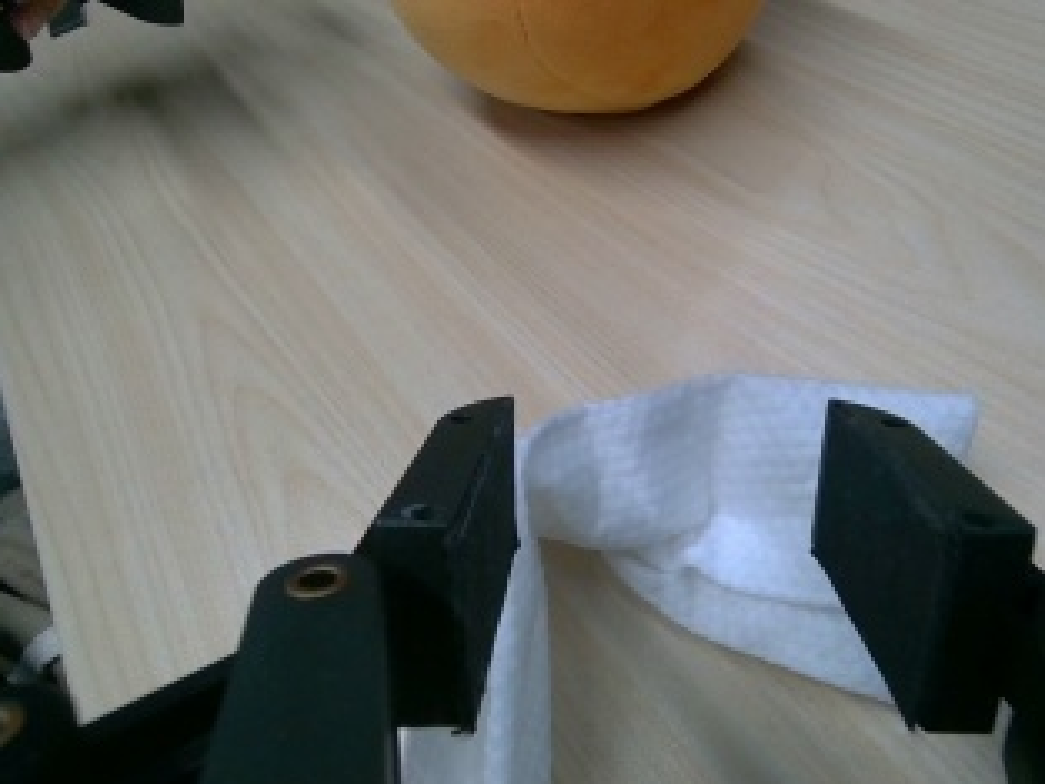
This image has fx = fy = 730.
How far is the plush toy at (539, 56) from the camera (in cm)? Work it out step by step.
Real span ≈ 9.6 cm
Opposite edges: (432, 56), (729, 56)
Span in the image = 729 − 432 = 297 px
Distance = focal length × real span ÷ span in the image = 730 × 9.6 ÷ 297 = 23.6 cm
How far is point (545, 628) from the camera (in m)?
0.122
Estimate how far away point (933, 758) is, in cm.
12.8
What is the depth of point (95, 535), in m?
0.199
